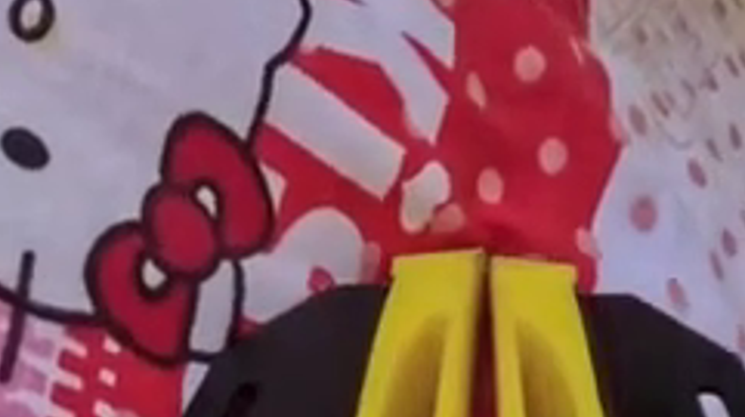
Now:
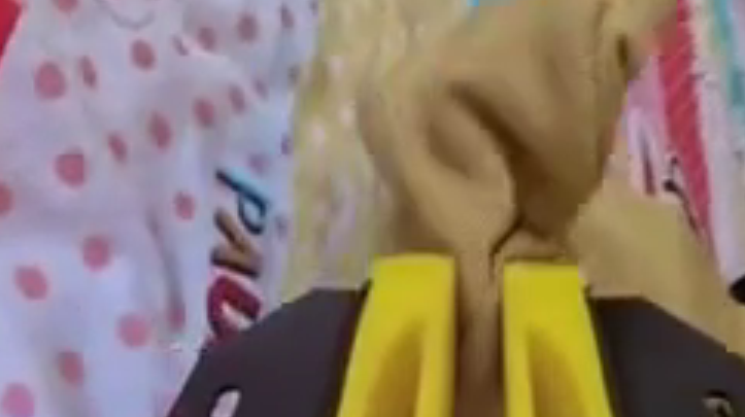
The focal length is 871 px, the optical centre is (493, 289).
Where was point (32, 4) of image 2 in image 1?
[623, 135]
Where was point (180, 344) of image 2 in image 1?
out of view
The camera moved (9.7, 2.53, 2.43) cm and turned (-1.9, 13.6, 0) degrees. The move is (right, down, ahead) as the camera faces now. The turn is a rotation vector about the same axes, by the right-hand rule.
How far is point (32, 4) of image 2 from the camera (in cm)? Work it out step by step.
Match in image 1: (623, 135)
Lens distortion: too large to triangulate
Depth by eye ≈ 19.9 cm
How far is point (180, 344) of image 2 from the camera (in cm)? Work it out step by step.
Match in image 1: out of view, so can't triangulate
Depth by eye ≈ 22.2 cm
